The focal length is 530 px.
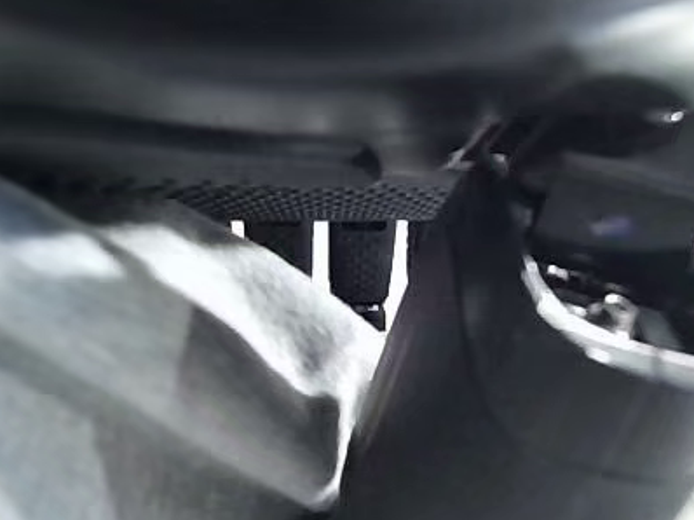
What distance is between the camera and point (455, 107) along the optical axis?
63 mm

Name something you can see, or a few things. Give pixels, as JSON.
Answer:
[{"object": "fabric", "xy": [115, 414]}]

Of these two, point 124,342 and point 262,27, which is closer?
point 262,27

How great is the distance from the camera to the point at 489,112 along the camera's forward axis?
0.209ft

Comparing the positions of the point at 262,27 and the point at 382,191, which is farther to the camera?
the point at 382,191

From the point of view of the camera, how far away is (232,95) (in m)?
0.06

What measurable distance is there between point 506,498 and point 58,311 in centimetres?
6.6

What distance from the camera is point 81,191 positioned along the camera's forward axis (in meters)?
0.08

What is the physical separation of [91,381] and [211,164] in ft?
0.12

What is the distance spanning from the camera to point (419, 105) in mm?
63

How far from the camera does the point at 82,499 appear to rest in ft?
0.25

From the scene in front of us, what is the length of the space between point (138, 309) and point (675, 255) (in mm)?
75

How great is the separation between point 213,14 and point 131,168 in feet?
0.09

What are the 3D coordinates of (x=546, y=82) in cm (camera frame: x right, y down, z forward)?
(2.3, -2.0, 6.0)

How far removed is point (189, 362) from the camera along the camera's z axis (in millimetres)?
84

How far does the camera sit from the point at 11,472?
7.1cm

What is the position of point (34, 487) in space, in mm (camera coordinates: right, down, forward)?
(-43, 31, 72)
